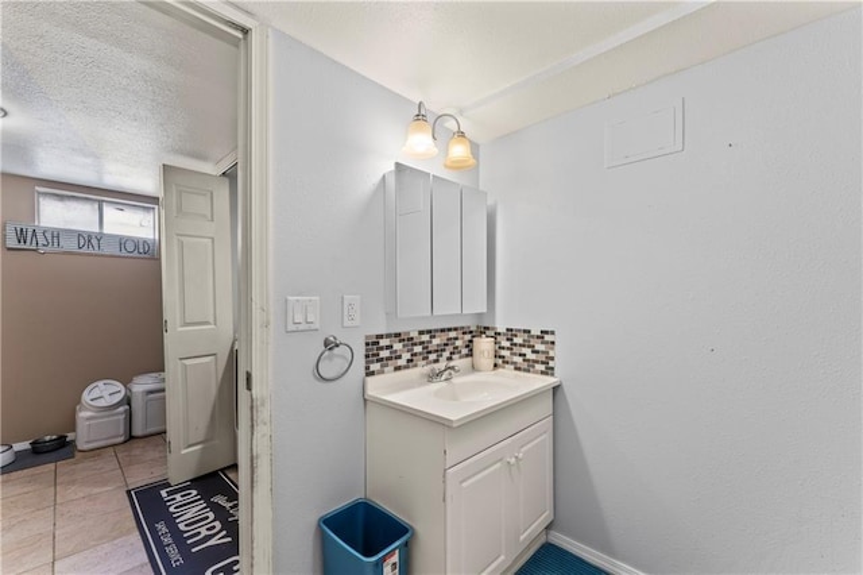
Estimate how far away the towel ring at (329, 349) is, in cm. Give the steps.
Opposite edges: (336, 337), (319, 381)
True span ≈ 18.1 cm
Span in pixels = √((336 − 319)² + (381 − 337)²) = 47 px
Focal length ≈ 370 px
Distance = focal length × true span / span in pixels = 370 × 18.1 / 47 = 142.5 cm
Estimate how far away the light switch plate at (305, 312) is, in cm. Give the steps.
Opposite edges: (302, 296), (302, 331)
True span ≈ 12.7 cm
Span in pixels = 331 − 296 = 35 px
Distance = focal length × true span / span in pixels = 370 × 12.7 / 35 = 134.3 cm
